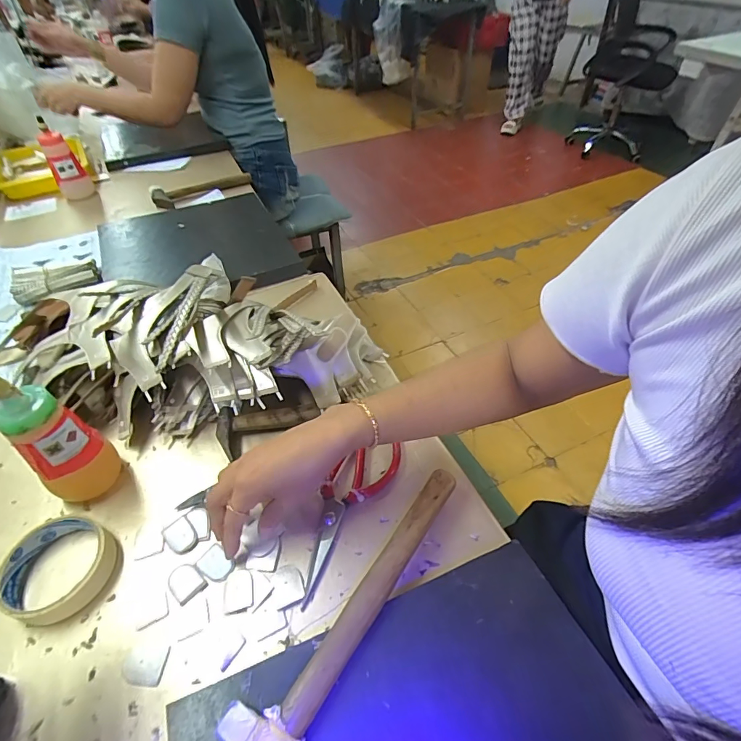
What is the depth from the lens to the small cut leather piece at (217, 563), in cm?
38.1
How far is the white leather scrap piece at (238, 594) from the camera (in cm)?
36.8
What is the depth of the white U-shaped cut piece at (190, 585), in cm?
37.3
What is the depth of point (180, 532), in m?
0.399
